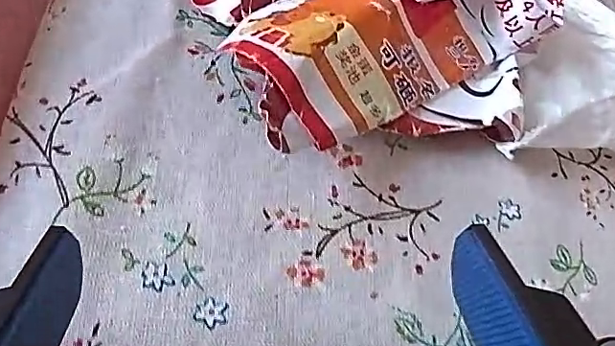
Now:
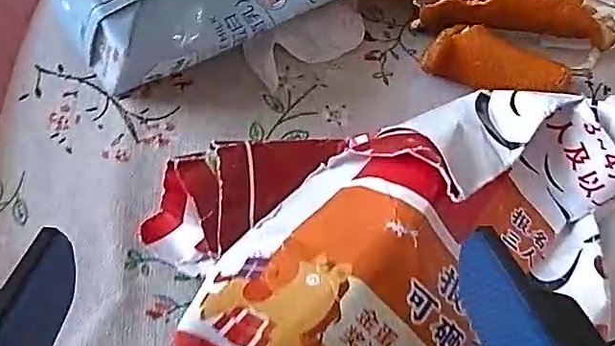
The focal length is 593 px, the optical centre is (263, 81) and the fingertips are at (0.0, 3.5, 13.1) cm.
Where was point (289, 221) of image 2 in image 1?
out of view
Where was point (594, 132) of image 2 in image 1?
out of view
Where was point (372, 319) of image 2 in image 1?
[356, 51]
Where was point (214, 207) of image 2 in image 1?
out of view
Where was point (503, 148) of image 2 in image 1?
out of view
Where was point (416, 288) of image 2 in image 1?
[386, 46]
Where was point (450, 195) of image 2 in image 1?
out of view
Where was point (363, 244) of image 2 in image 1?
[354, 8]
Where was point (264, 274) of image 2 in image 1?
[286, 16]
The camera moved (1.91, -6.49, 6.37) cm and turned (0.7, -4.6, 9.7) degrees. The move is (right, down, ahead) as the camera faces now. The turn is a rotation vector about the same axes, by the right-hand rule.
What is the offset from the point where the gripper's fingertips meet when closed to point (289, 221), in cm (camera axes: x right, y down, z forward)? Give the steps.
In image 1: out of view, so can't triangulate
Depth by eye ~ 14.2 cm
Right of the camera = (x - centre x) * depth / focal length = (289 - 263) * 14.2 / 593 = 0.6 cm
Down from the camera = (y - centre y) * depth / focal length = (221 - 81) * 14.2 / 593 = 3.4 cm
Offset = (right, down, depth) - fingertips = (0.6, 3.4, 14.2) - (0.0, 3.5, 13.1) = (0.6, -0.1, 1.1) cm
Between the fingers? maybe
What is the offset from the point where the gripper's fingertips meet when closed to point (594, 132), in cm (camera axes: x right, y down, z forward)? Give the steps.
In image 1: out of view, so can't triangulate
Depth by eye ~ 14.0 cm
Right of the camera ~ 8.8 cm
Down from the camera ~ 1.4 cm
Offset = (right, down, depth) - fingertips = (8.8, 1.4, 14.0) - (0.0, 3.5, 13.1) = (8.8, -2.1, 0.9) cm
Between the fingers? no
